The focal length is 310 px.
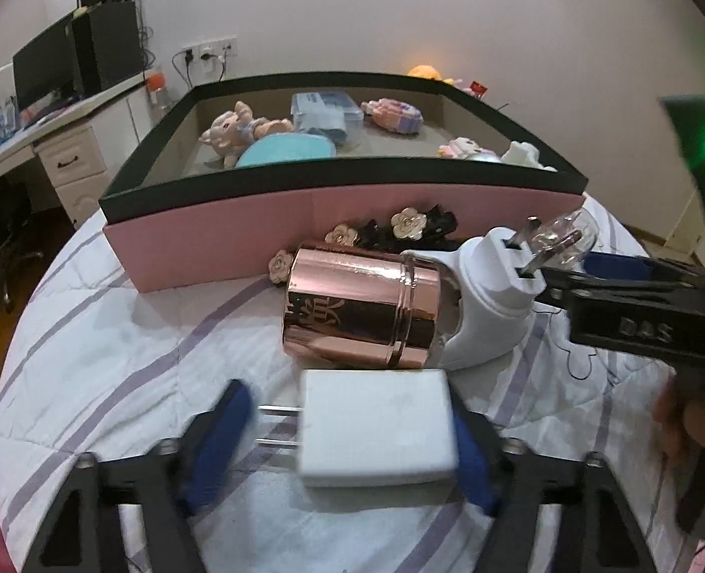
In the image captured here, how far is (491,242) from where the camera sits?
0.338 feet

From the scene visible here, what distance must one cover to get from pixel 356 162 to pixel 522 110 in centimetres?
157.2

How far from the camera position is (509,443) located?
0.072m

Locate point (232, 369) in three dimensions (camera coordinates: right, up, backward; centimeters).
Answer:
(-4.9, -3.4, -11.6)

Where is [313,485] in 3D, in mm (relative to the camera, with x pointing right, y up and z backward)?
(-13, -68, -90)

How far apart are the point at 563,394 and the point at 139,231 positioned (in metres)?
0.213

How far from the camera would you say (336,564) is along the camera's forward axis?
2.78 inches

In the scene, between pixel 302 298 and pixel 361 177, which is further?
pixel 361 177

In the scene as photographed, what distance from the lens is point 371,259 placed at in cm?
10.9

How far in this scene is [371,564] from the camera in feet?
0.234

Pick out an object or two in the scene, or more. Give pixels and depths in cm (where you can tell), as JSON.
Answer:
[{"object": "rose-gold canister", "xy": [363, 310], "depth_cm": 10.0}, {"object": "white plug adapter", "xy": [378, 428], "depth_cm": 8.9}, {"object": "desk", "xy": [44, 134]}]

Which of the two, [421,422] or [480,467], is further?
[421,422]

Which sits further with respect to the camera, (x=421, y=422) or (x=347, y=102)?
(x=347, y=102)

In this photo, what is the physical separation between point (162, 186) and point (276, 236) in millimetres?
57

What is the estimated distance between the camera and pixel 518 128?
20.8 cm

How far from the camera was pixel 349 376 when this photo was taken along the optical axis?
10.1 cm

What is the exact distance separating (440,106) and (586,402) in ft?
1.100

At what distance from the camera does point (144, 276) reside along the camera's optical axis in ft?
0.433
